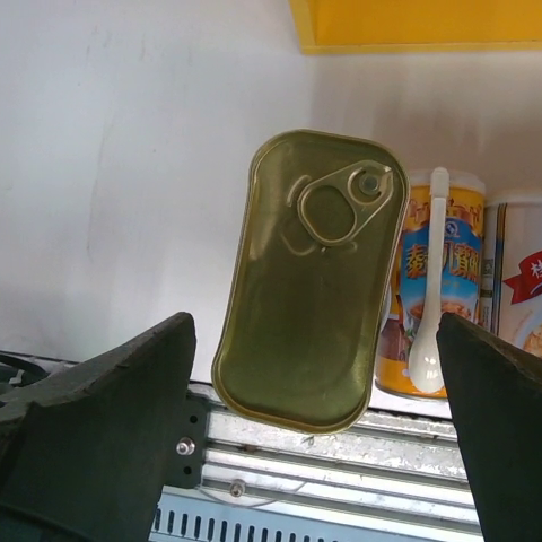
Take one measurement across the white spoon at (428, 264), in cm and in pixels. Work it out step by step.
Actual size ≈ 13.3 cm
Edges: (425, 392), (431, 174)
Size in the image = sqrt((431 - 425)^2 + (392 - 174)^2) = 218 px
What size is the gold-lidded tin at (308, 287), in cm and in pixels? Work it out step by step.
Actual size ≈ 10.1 cm
Edges: (282, 426), (338, 135)
Size in the image = sqrt((338 - 282)^2 + (426 - 135)^2) = 296 px
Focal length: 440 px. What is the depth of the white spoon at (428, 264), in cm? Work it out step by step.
Distance = focal length * actual size / size in the image = 440 * 13.3 / 218 = 26.8 cm
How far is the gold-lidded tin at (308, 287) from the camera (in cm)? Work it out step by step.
Distance = focal length * actual size / size in the image = 440 * 10.1 / 296 = 15.0 cm
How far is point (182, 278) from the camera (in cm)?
35.6
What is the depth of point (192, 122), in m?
0.358
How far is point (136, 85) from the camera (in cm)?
36.3
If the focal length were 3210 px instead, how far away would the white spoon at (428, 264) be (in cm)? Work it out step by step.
Distance = focal length * actual size / size in the image = 3210 * 13.3 / 218 = 195.8 cm
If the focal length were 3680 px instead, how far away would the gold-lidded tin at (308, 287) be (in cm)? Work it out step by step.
Distance = focal length * actual size / size in the image = 3680 * 10.1 / 296 = 125.6 cm
